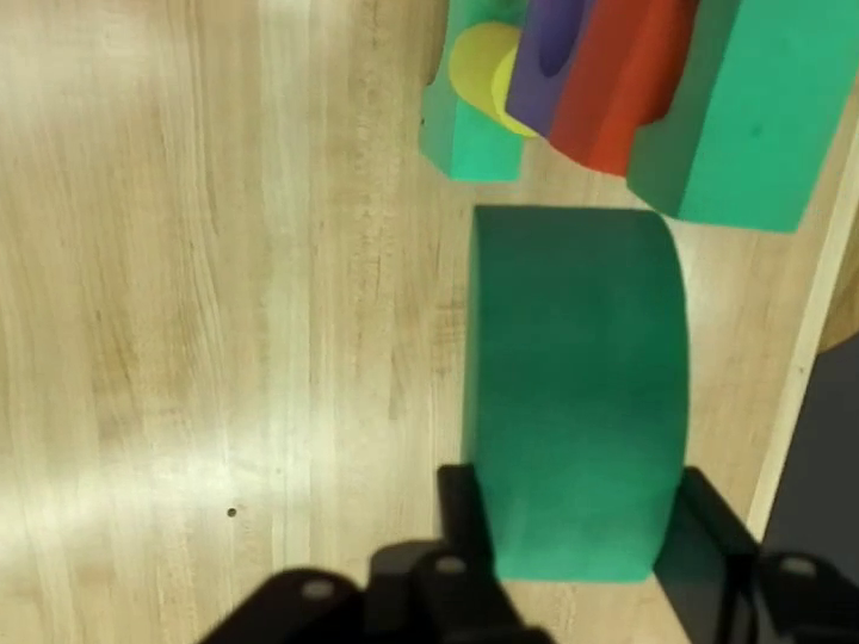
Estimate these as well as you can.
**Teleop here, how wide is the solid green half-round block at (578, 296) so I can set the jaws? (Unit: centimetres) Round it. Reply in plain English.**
4 cm wide.

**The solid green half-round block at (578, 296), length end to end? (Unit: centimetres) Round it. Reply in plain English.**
Roughly 7 cm at its longest.

